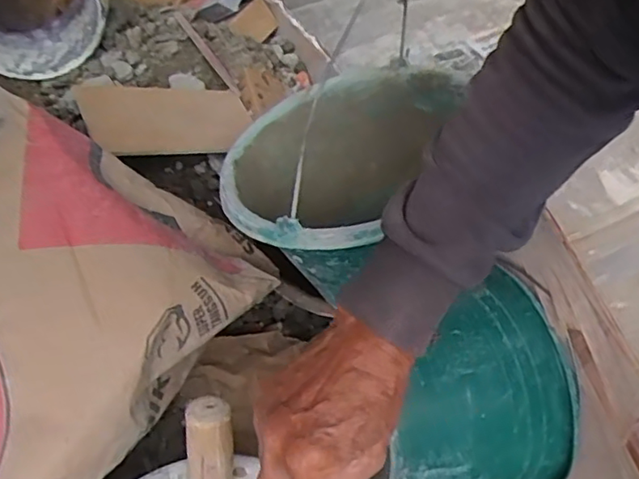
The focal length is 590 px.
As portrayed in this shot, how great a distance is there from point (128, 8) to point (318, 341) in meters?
0.671

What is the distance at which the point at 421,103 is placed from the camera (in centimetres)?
62.5

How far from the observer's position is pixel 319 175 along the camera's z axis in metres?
0.690

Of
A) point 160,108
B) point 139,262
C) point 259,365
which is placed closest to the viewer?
point 139,262

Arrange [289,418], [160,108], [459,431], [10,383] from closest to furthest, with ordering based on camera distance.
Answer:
[289,418] < [10,383] < [459,431] < [160,108]

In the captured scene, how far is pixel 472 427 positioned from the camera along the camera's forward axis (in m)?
0.558

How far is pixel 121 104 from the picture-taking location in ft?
2.435

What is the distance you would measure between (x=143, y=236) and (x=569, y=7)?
0.358 m

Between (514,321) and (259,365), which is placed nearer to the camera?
(514,321)

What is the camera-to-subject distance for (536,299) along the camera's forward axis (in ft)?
1.933

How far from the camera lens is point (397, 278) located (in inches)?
13.12

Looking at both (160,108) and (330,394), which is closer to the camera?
(330,394)

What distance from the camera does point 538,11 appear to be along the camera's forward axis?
32.8 cm

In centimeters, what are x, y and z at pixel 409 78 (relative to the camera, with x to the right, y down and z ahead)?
(9.6, -17.1, 63.1)

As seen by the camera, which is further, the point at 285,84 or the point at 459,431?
the point at 285,84

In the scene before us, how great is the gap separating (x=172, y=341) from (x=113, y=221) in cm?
11.1

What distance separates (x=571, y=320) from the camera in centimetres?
53.7

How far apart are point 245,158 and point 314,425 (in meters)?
0.357

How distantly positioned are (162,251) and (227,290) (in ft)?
0.219

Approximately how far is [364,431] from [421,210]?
12.7cm

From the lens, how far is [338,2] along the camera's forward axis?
147.9cm

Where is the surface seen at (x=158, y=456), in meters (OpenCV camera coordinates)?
(-0.161, 0.218, 0.596)

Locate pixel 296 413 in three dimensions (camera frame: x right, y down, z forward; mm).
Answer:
(-13, 95, 323)
